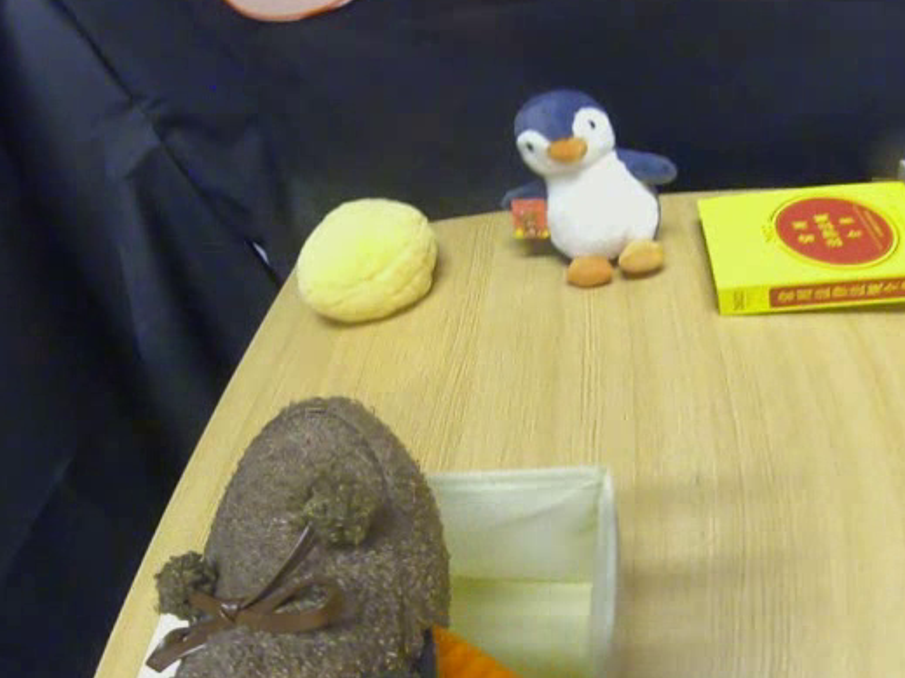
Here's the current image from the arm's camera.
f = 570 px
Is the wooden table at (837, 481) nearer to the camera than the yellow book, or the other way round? wooden table
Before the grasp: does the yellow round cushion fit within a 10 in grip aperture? yes
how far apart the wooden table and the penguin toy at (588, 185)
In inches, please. 15.4
